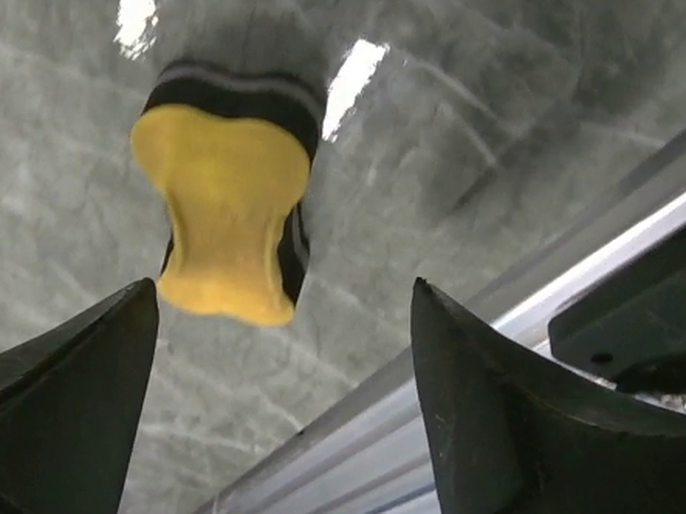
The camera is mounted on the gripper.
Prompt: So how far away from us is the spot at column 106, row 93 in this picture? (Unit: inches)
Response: 5.3in.

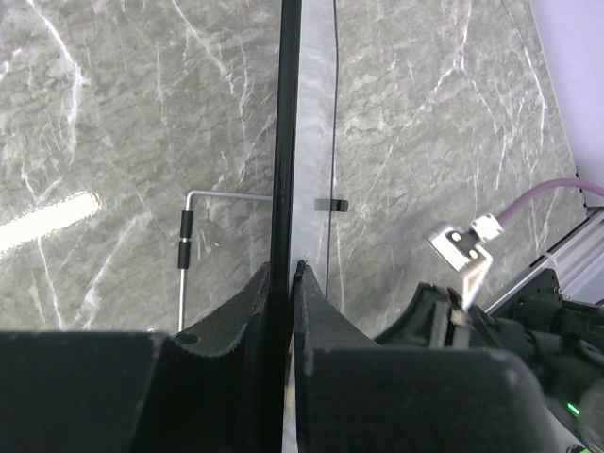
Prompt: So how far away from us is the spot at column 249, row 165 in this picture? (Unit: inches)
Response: 15.1in.

